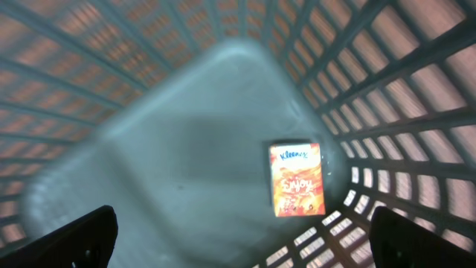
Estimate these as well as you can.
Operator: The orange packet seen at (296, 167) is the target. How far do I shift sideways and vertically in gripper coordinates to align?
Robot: 60 millimeters to the right, then 69 millimeters down.
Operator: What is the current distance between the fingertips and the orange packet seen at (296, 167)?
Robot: 167 millimeters.
